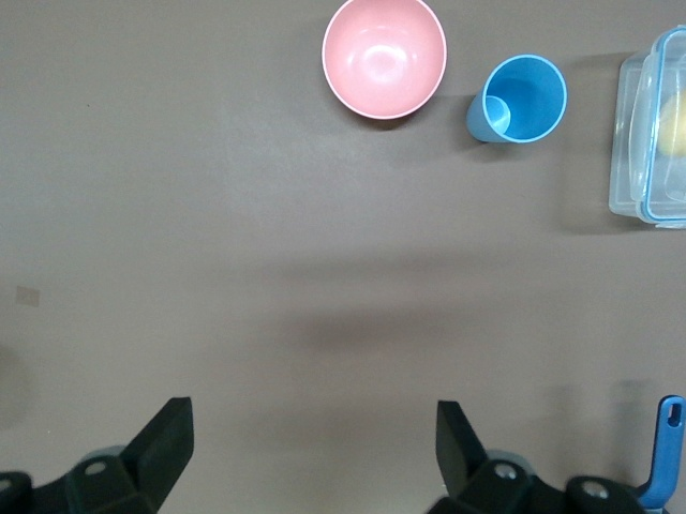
distance from camera to the spot at pixel 532,90?
44.4 centimetres
Which object lies further away from the lens, the spot at pixel 659,492 or the spot at pixel 87,469?
The spot at pixel 659,492
Could you work out the distance between the spot at pixel 659,492 and the spot at pixel 87,469?
60.9 centimetres
Judging from the image, how far is the spot at pixel 226,82 from the spot at pixel 195,35?
6.5 centimetres
the depth at the spot at pixel 195,35?
49.0 centimetres
Depth to the spot at pixel 502,29, please.
48.9 centimetres
Quick one: depth of the spot at pixel 226,82?
49.8 centimetres
